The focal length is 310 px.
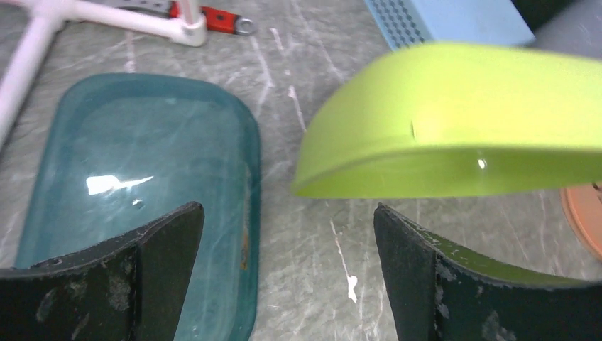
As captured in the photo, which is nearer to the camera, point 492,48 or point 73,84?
point 492,48

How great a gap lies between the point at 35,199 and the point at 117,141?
0.369 ft

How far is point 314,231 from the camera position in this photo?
419mm

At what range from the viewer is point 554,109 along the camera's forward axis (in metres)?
0.181

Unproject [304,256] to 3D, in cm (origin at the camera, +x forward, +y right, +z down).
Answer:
(40.6, 0.5, 11.2)

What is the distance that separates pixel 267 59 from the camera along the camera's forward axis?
0.488 m

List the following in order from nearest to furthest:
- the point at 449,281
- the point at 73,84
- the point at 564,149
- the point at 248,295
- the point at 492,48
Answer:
the point at 449,281 → the point at 564,149 → the point at 492,48 → the point at 248,295 → the point at 73,84

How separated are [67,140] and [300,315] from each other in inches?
14.74

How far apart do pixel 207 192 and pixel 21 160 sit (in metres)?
0.228

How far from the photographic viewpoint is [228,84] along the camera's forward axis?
461 millimetres

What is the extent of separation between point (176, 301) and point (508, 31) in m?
0.610

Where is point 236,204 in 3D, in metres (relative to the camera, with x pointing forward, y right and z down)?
(0.410, -0.085, 0.042)

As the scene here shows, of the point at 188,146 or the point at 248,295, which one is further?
the point at 188,146

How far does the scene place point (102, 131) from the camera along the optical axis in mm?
404

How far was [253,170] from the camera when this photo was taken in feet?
1.405

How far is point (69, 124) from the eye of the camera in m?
0.398

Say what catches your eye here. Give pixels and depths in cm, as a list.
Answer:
- lime green container [454,121]: 16.9 cm
- teal container [143,163]: 40.2 cm

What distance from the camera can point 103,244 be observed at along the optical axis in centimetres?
9.2
